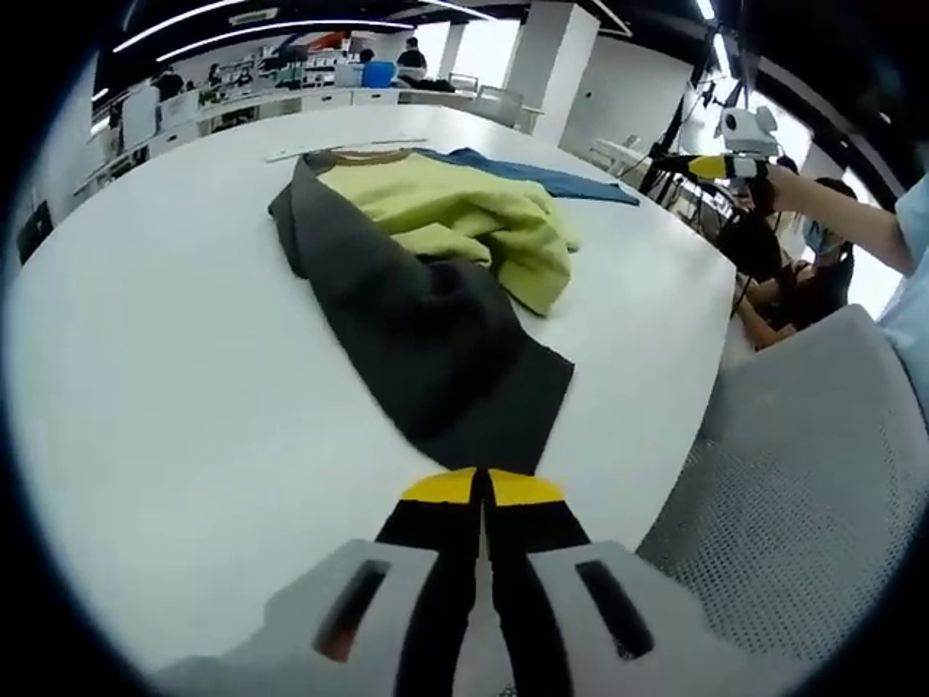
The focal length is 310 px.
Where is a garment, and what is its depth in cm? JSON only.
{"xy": [427, 327], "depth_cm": 14.4}
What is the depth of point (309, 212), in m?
0.191
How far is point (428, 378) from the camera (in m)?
0.138
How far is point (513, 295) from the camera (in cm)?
20.7
